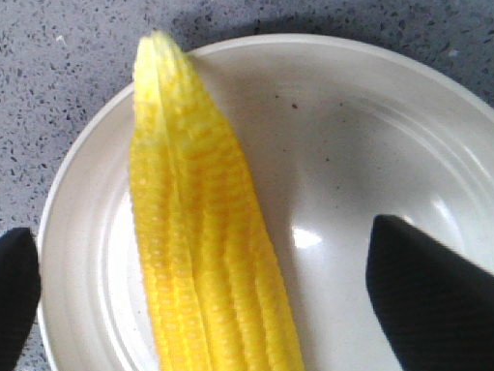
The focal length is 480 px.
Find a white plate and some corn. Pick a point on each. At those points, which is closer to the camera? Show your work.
White plate: pixel (354, 133), depth ~ 17.9 cm
Corn: pixel (223, 324), depth ~ 15.6 cm
Compare the depths: 15.6 < 17.9
Closer: corn
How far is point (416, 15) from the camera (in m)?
0.178
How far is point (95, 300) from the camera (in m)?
0.211
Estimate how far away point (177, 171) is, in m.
0.154
